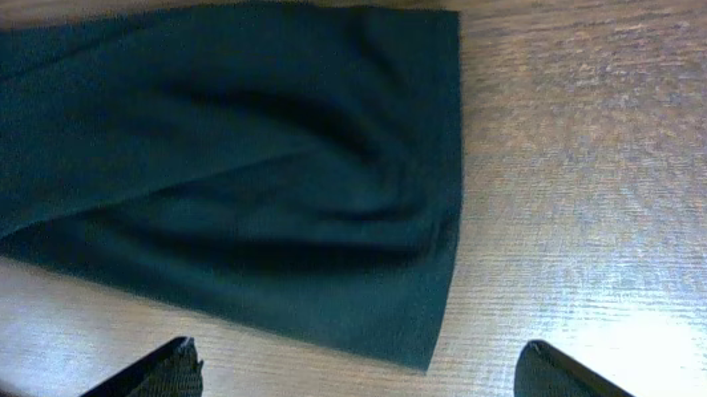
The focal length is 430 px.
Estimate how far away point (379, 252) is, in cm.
15.5
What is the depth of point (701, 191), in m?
0.129
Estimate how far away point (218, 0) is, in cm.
15.4
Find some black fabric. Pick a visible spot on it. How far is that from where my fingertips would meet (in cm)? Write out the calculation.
Where the fingertips would meet: pixel (356, 361), depth ≈ 9.5 cm
Black fabric: pixel (200, 153), depth ≈ 16.3 cm
Ahead = object depth − fingertip depth = 16.3 − 9.5 = 6.8 cm
Right of the fingertips ≈ -5.9 cm
Down from the fingertips ≈ -5.4 cm
Straight-line distance = √(ahead² + right² + down²) = √(6.8² + (-5.9)² + (-5.4)²) = 10.5 cm
